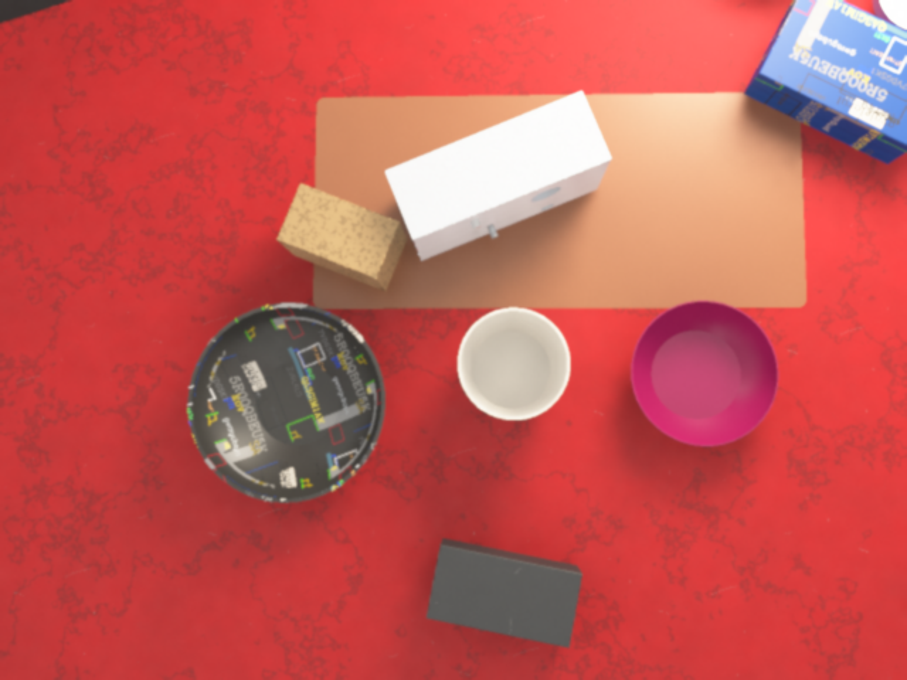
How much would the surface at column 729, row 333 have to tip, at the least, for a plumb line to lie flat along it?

45 degrees

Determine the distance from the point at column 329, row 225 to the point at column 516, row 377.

244 millimeters

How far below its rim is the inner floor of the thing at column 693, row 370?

36 millimeters

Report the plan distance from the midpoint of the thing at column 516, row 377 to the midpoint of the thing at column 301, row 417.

225 millimeters

